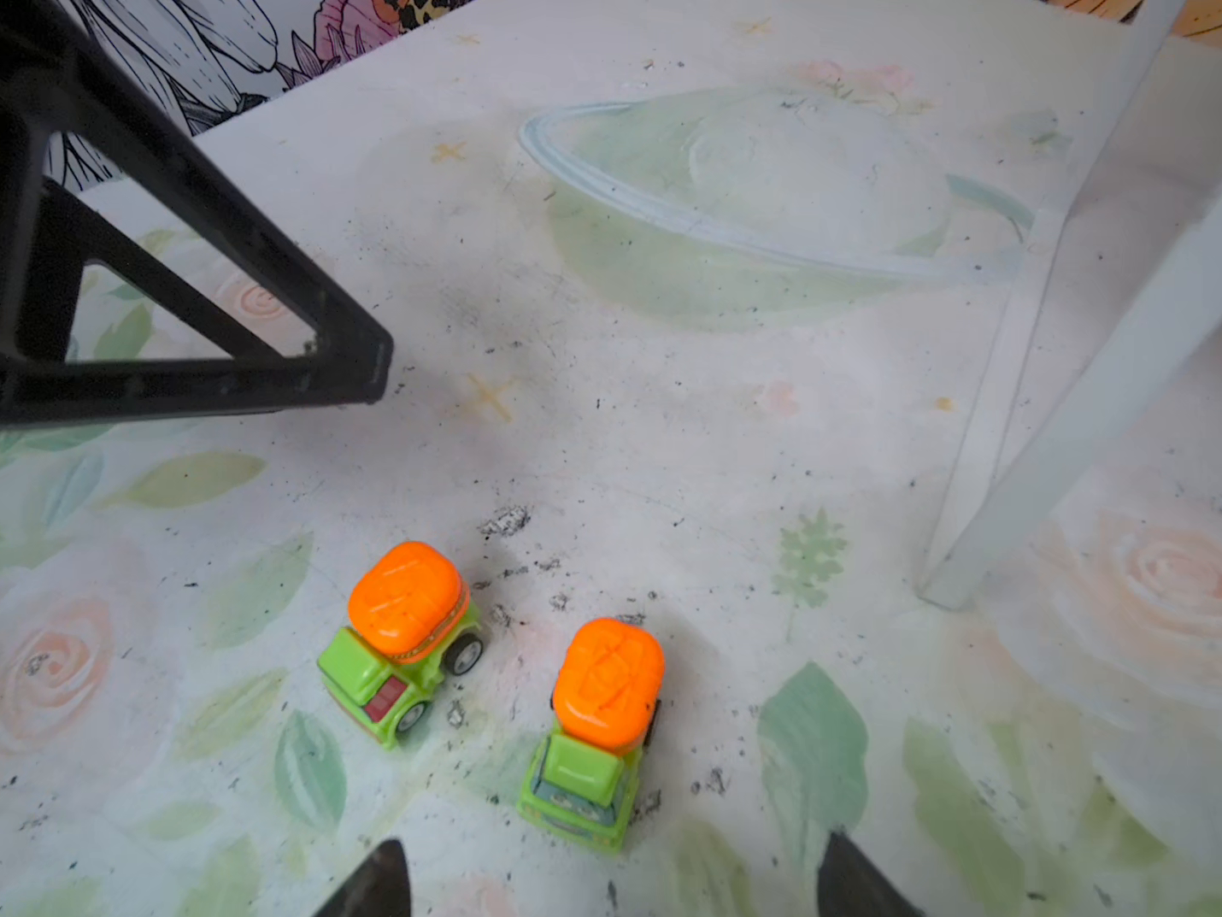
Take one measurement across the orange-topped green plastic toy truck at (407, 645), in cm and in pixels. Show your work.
Physical span ≈ 3.6 cm
Opposite edges: (352, 592), (443, 681)
Span in the image = √((443 - 352)² + (681 - 592)²) = 127 px
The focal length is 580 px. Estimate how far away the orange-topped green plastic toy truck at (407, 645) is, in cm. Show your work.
Depth = focal length × physical span / span in the image = 580 × 3.6 / 127 = 16.4 cm
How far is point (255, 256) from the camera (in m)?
0.108
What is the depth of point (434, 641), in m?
0.162
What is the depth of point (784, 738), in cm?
16.5
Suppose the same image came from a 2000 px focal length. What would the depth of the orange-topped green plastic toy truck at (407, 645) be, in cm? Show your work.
Depth = focal length × physical span / span in the image = 2000 × 3.6 / 127 = 56.7 cm
